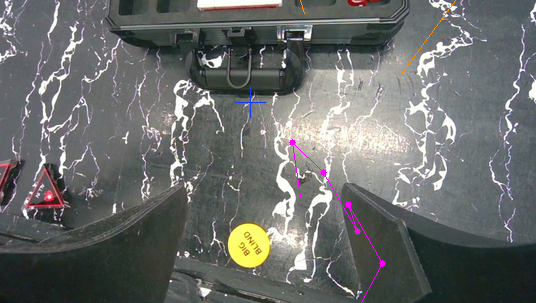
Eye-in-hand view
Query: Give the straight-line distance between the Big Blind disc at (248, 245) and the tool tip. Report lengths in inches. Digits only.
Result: 7.2
